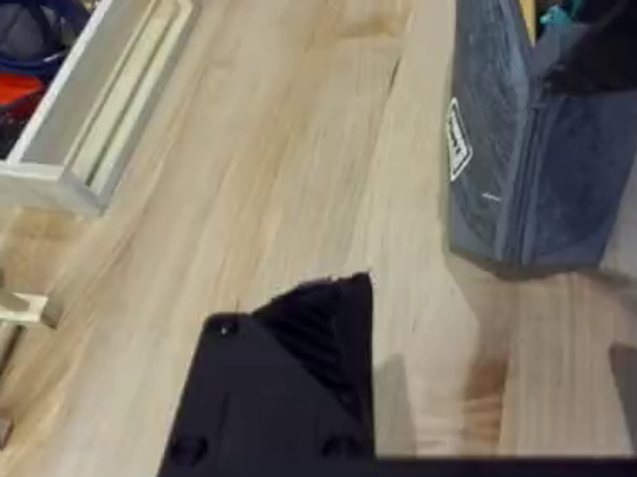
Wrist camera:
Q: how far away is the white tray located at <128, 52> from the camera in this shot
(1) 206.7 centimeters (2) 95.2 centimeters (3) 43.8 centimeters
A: 3
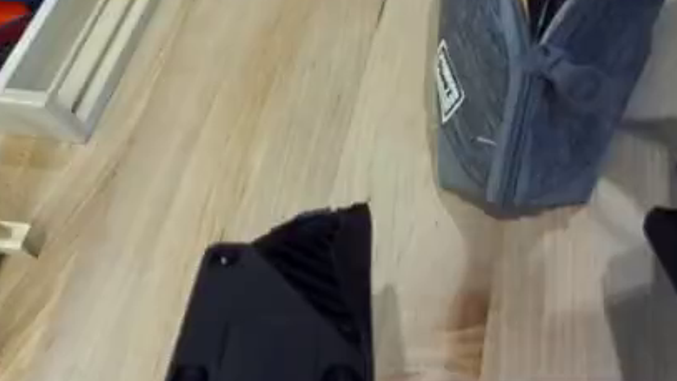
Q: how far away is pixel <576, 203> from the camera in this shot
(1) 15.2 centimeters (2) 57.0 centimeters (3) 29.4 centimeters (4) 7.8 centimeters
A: 3
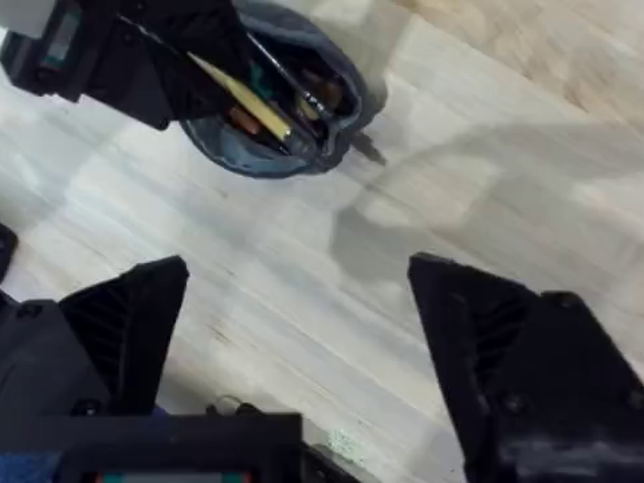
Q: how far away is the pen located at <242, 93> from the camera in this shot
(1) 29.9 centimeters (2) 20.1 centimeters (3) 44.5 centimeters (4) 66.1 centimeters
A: 1
